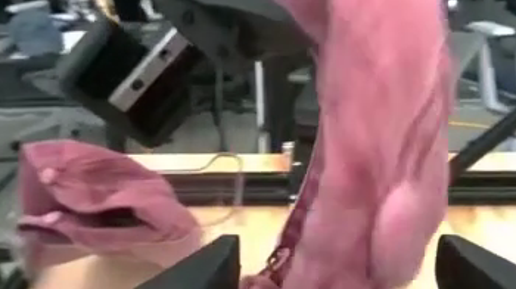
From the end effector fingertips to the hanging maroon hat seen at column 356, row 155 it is 0.028 meters.
